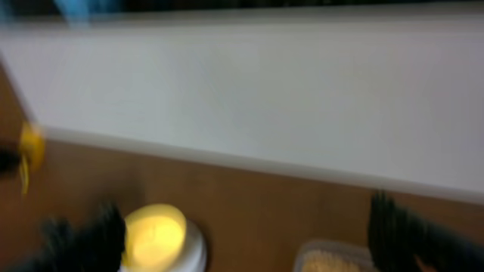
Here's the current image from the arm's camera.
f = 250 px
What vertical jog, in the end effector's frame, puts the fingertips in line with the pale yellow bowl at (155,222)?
246 millimetres down.
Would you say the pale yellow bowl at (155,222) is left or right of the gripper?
Left.
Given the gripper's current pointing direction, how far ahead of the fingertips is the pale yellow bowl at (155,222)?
253 millimetres.
